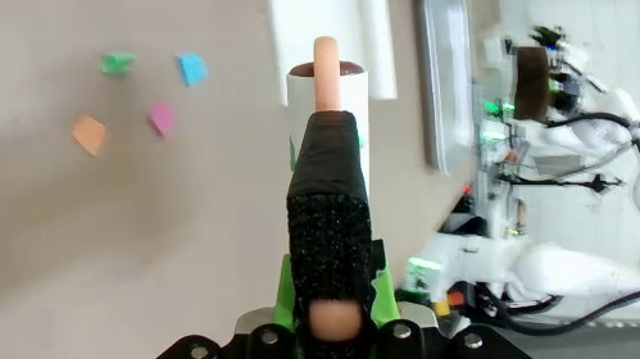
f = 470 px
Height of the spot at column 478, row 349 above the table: 236 millimeters
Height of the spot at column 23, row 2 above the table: 0 millimeters
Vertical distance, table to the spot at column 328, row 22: 42 millimeters
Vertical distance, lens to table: 254 millimeters
